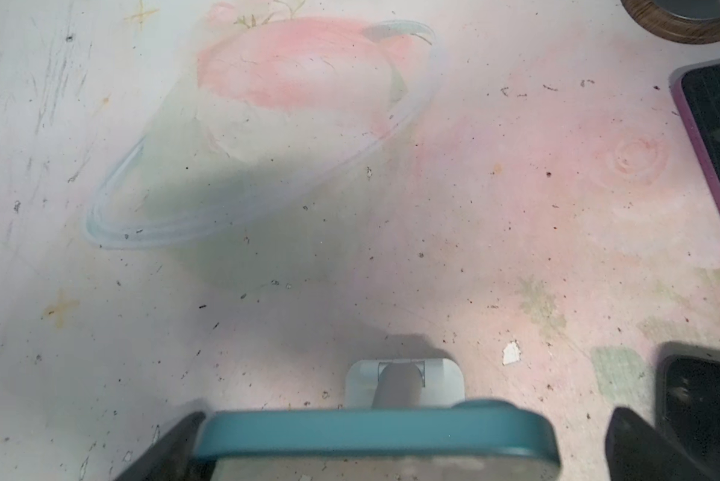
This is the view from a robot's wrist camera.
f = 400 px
1. Find the depth of the teal-edged phone seen at (x=375, y=437). Use mm. Number only.
71
2. Please report the left/right offset of the teal-edged phone seen at (x=375, y=437) from the gripper. Use mm. Number only. Count right as positive.
-5
